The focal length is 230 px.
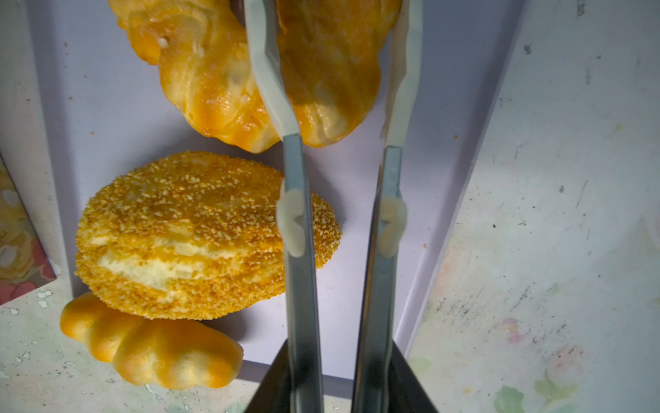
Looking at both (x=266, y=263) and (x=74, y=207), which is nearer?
(x=266, y=263)

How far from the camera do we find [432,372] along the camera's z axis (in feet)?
0.70

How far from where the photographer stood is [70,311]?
0.16m

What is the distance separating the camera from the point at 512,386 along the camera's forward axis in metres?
0.22

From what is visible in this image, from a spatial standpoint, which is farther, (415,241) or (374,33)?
(415,241)

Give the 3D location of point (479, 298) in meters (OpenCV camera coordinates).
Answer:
(0.117, 0.062, 0.191)

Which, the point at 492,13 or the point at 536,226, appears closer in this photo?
the point at 492,13

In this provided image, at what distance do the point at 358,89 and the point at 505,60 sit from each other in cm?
9.8

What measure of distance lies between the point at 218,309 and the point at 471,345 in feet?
0.68

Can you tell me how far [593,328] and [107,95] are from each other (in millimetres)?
404

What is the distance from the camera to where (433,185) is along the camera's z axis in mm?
163

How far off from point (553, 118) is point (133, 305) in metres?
0.28

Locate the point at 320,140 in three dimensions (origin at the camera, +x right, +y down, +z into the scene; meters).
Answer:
(-0.008, -0.037, 0.121)

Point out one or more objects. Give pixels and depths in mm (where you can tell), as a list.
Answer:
- seeded loaf [193, 236]: 112 mm
- twisted ring [214, 78]
- striped roll [150, 353]: 159 mm

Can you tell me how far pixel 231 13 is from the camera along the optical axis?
11.5 cm

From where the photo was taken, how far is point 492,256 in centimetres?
18.0

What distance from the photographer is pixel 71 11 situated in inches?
5.42

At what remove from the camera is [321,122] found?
4.60 inches
